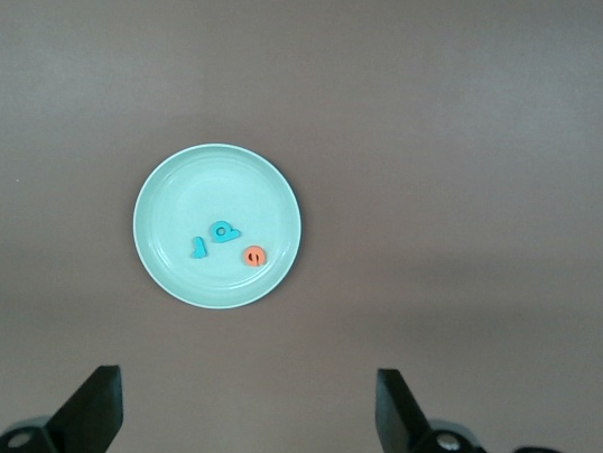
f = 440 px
Give me the direct distance from the point at [7, 441] to the green plate located at [184, 185].
1. 43.3 cm
2. 73.8 cm
1
What distance separates the point at [462, 362] from the camera?
1. 58.0 cm
2. 36.2 cm
1
What depth would a depth sensor at the camera report for the point at [532, 51]?
1. 51.9 cm
2. 87.3 cm
1
Camera-to-green plate located at [184, 185] range?
1. 51.6 cm
2. 195.4 cm
3. 380.1 cm
4. 100.4 cm
1
